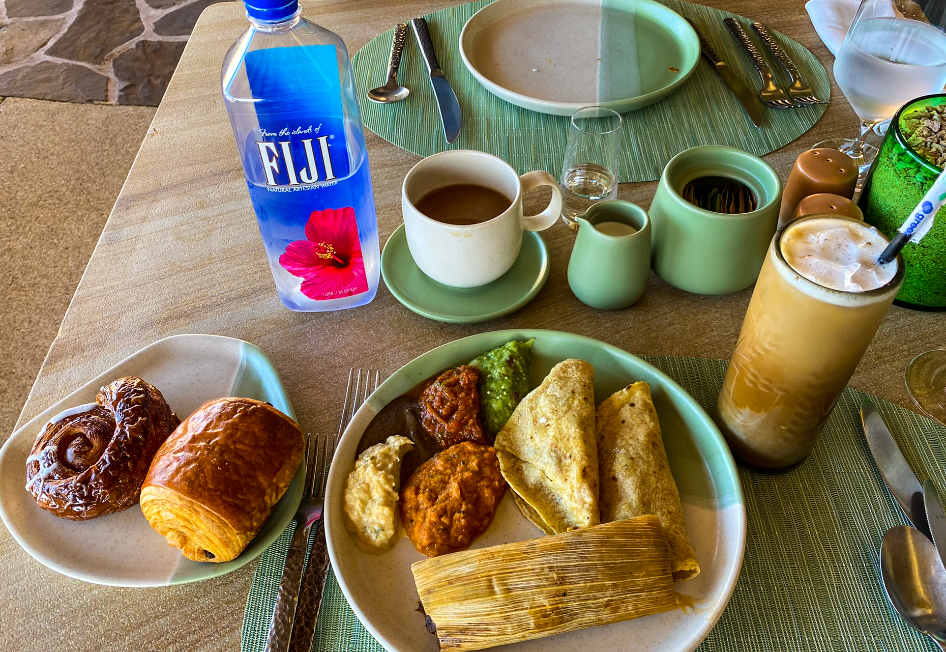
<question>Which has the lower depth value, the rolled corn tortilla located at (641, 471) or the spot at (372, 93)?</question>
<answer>rolled corn tortilla located at (641, 471)</answer>
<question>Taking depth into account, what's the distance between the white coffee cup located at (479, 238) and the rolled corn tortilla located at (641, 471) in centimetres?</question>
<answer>19.4</answer>
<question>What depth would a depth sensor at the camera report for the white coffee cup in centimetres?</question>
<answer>59.5</answer>
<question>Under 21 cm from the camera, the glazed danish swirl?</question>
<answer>nope</answer>
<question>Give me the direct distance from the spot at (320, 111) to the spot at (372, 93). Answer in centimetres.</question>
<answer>30.4</answer>
